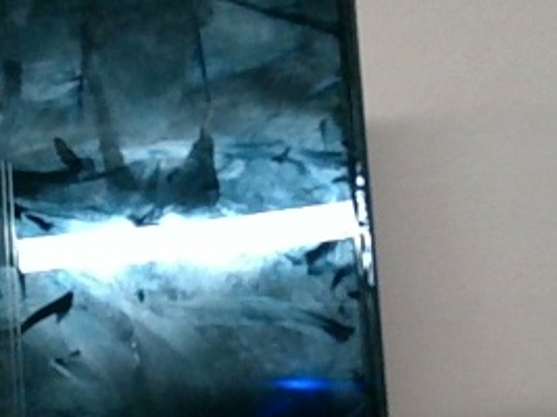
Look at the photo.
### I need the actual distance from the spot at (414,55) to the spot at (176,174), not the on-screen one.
12.4 cm.

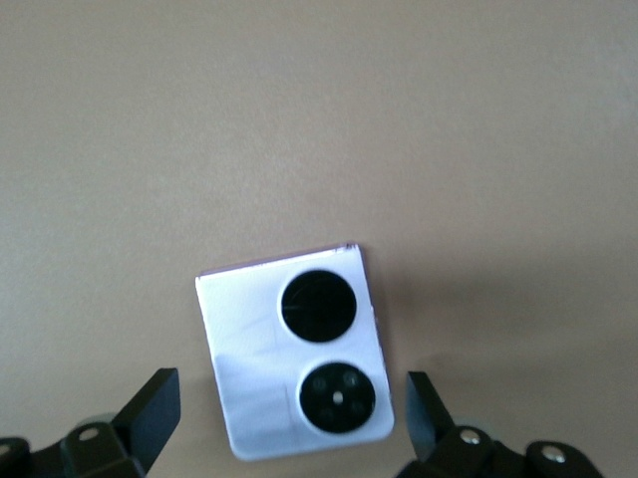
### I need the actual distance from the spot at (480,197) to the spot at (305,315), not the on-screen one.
9.6 cm.

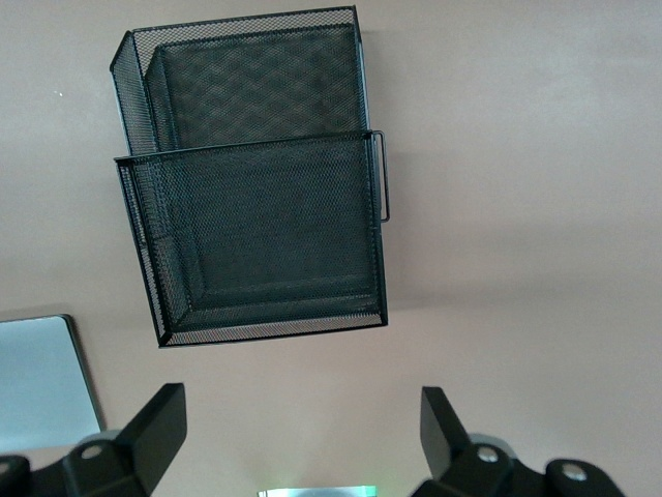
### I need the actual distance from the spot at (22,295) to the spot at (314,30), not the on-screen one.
54.7 cm.

